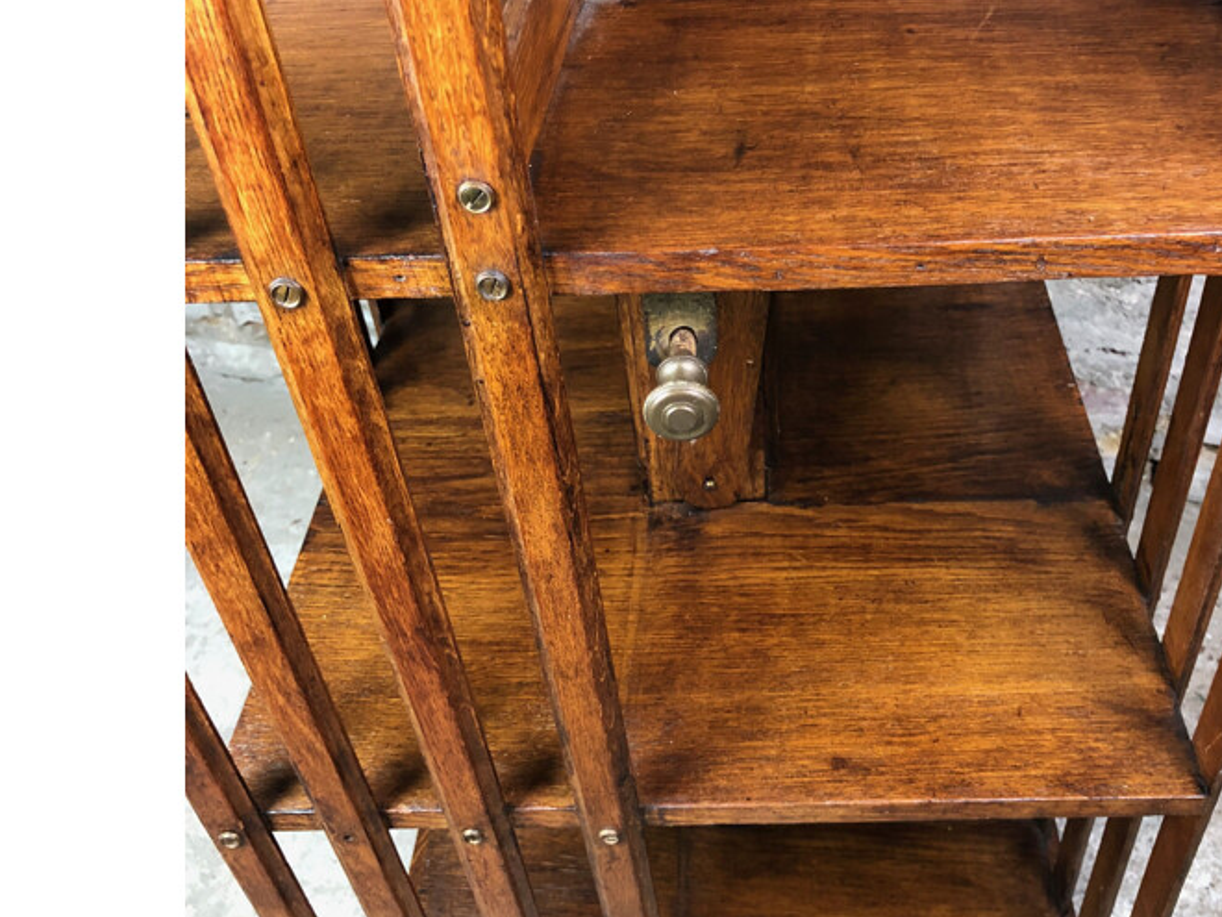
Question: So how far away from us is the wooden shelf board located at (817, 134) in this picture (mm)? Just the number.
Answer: 895

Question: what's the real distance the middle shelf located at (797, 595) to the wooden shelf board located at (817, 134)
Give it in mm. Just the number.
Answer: 332

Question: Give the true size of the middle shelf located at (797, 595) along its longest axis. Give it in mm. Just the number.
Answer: 481

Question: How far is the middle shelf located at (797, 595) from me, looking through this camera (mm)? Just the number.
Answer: 1136

